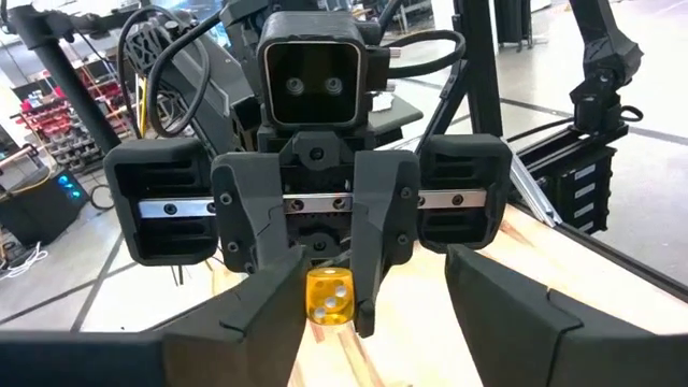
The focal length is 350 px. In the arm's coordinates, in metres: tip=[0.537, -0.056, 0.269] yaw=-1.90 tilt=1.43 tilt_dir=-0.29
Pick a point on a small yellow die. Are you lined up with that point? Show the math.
Small yellow die: at (327, 296)
Spot straight below the gripper: (385, 274)
Offset right in the picture ~ -0.016 m
Offset up in the picture ~ -0.011 m
Picture right, in the arm's axes = (cos(yaw), sin(yaw)) = (cos(-1.90), sin(-1.90)) = (-0.323, -0.946)
Picture up, in the arm's axes = (-sin(yaw), cos(yaw)) = (0.946, -0.323)
Move = offset right * picture right + offset up * picture up = -0.016 * (-0.323, -0.946) + (-0.011) * (0.946, -0.323) = (-0.005, 0.019) m
Target = tip + move = (0.537, -0.056) + (-0.005, 0.019) = (0.532, -0.037) m
Distance to move = sqrt((-0.005)**2 + 0.019**2) = 0.01965 m
Lined up (within 0.02 m)? 0.01965 < 0.02, so yes
